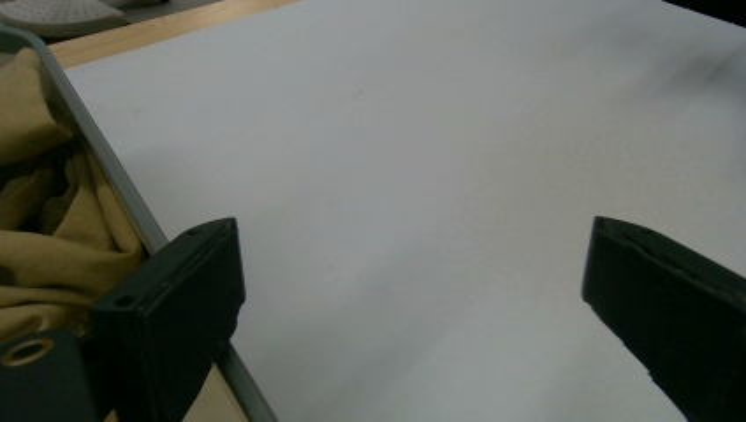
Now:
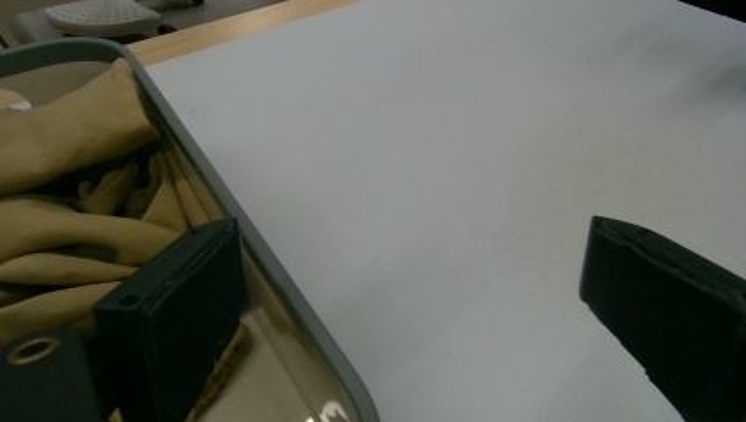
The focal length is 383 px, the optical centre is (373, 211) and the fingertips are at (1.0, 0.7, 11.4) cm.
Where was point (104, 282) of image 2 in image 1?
[6, 307]
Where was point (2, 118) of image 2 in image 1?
out of view
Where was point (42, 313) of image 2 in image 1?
out of view
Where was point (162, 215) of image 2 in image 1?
[78, 227]
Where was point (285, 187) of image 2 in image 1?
[236, 191]
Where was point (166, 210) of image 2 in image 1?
[83, 221]
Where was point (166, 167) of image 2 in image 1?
[85, 172]
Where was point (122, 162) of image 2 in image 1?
[31, 166]
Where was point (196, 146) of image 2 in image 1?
[109, 151]
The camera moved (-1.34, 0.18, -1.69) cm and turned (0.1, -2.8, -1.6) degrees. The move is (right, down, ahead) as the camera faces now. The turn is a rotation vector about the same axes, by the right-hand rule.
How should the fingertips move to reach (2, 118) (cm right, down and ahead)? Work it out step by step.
In image 1: out of view, so can't triangulate
Depth by eye ≈ 16.5 cm
Right of the camera = (x − centre x) × depth ÷ focal length = (2 − 373) × 16.5 ÷ 383 = -16.0 cm
Down from the camera = (y − centre y) × depth ÷ focal length = (118 − 211) × 16.5 ÷ 383 = -4.0 cm
Offset = (right, down, depth) − fingertips = (-16.0, -4.0, 16.5) − (1.0, 0.7, 11.4) = (-17.0, -4.7, 5.1) cm
Between the fingers? no
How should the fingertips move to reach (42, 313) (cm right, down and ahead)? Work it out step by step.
In image 1: out of view, so can't triangulate
Depth by eye ≈ 13.1 cm
Right of the camera ≈ -11.5 cm
Down from the camera ≈ 3.5 cm
Offset = (right, down, depth) − fingertips = (-11.5, 3.5, 13.1) − (1.0, 0.7, 11.4) = (-12.5, 2.8, 1.7) cm
Between the fingers? no
